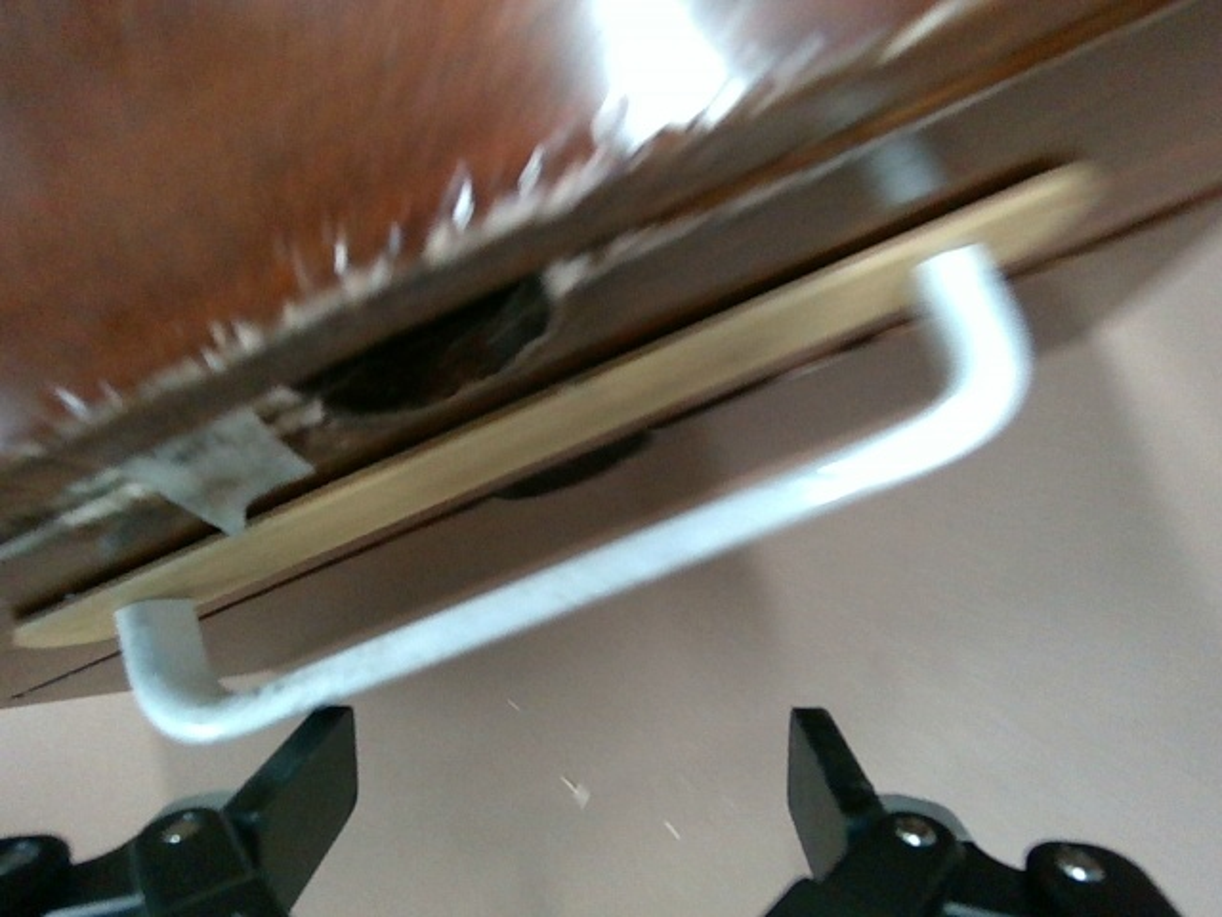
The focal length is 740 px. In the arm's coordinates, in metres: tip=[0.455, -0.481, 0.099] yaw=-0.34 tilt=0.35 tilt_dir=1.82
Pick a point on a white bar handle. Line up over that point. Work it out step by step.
White bar handle: at (575, 575)
Where the gripper would land: (650, 695)
Offset right in the picture ≈ 0.016 m (measured parallel to the ground, though from here the point appears left of the landing spot)
Offset up in the picture ≈ 0.035 m
Picture right, in the arm's axes = (cos(yaw), sin(yaw)) = (cos(-0.34), sin(-0.34)) = (0.943, -0.333)
Picture up, in the arm's axes = (-sin(yaw), cos(yaw)) = (0.333, 0.943)
Move = offset right · picture right + offset up · picture up = 0.016 · (0.943, -0.333) + 0.035 · (0.333, 0.943) = (0.027, 0.028) m
New position = tip + move = (0.455, -0.481) + (0.027, 0.028) = (0.482, -0.453) m
Distance to move = √(0.027² + 0.028²) = 0.039 m
Lined up to begin with (within 0.02 m)? 0.039 ≥ 0.02, so no
